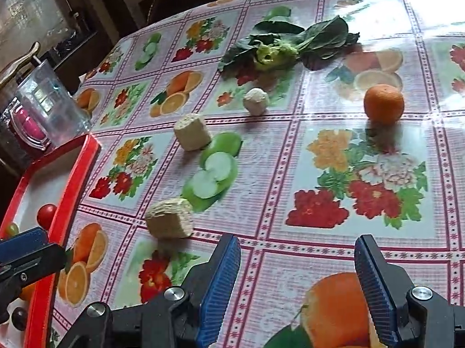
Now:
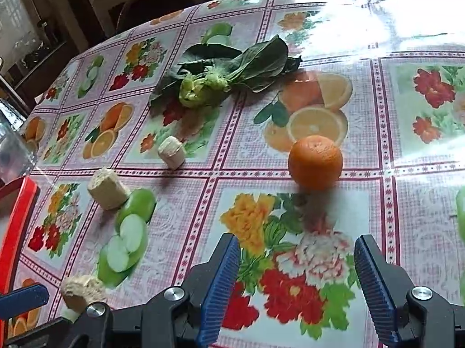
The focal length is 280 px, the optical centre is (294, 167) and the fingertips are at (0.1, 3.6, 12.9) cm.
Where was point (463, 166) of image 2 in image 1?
out of view
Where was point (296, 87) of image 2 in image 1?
[356, 56]
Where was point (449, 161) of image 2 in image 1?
out of view
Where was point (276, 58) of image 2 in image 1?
[338, 34]
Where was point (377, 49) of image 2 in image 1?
[419, 30]
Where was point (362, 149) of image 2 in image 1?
[415, 99]
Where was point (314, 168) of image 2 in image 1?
[385, 105]
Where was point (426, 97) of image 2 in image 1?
[460, 65]
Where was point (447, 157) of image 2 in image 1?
out of view
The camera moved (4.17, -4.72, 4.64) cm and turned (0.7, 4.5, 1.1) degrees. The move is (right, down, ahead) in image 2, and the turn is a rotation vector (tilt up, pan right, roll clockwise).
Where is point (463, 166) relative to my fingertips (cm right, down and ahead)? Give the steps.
In image 1: out of view, so can't triangulate
Depth ≈ 15.7 cm
Right of the camera ≈ 11.0 cm
Down from the camera ≈ 0.0 cm
Offset = (right, down, depth) − fingertips = (11.0, 0.0, 15.7) − (0.1, 3.6, 12.9) = (10.9, -3.6, 2.8) cm
Between the fingers? no
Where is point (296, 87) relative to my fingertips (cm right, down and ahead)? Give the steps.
In image 1: (356, 56)
Lens distortion: too large to triangulate
Depth ≈ 24.1 cm
Right of the camera = (x − centre x) × depth ÷ focal length = (296 − 294) × 24.1 ÷ 280 = 0.2 cm
Down from the camera = (y − centre y) × depth ÷ focal length = (87 − 167) × 24.1 ÷ 280 = -6.9 cm
Offset = (right, down, depth) − fingertips = (0.2, -6.9, 24.1) − (0.1, 3.6, 12.9) = (0.1, -10.5, 11.2) cm
Between the fingers? no
